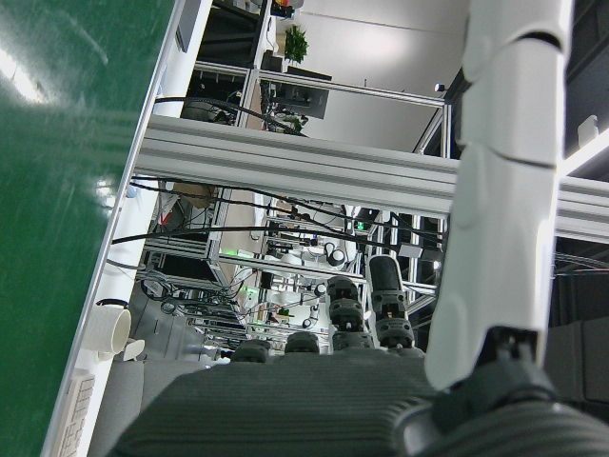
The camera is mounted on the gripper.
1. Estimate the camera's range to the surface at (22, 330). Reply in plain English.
From the viewpoint of this photo, the surface at (22, 330) is 0.21 meters away.
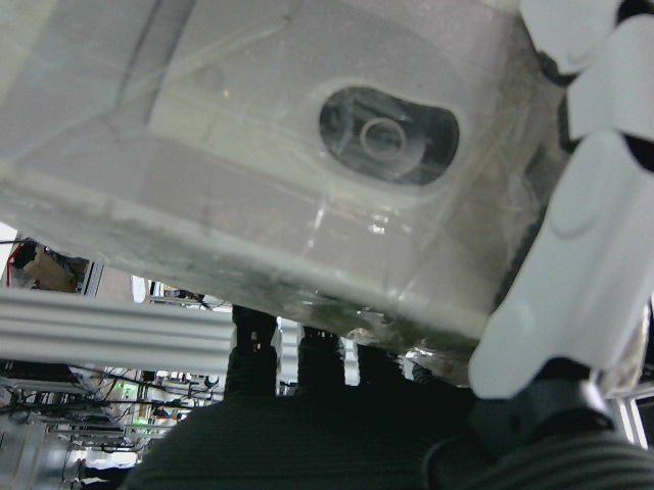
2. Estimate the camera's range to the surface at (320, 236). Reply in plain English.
From the viewpoint of this photo, the surface at (320, 236) is 0.12 meters away.
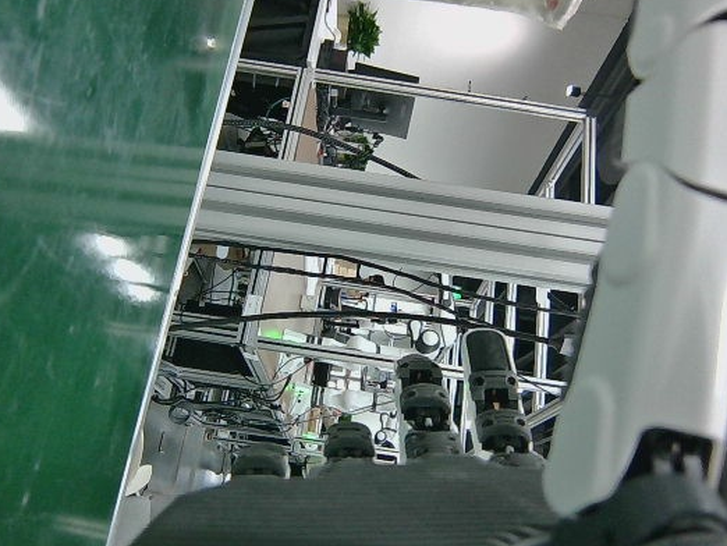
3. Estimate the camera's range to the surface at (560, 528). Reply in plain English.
From the viewpoint of this photo, the surface at (560, 528) is 0.09 meters away.
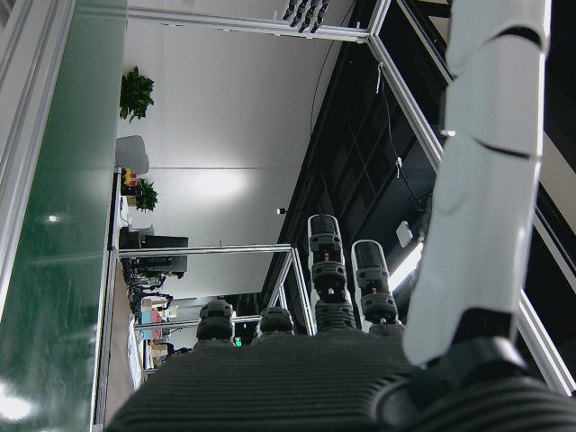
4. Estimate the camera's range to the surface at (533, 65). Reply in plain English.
From the viewpoint of this photo, the surface at (533, 65) is 0.09 meters away.
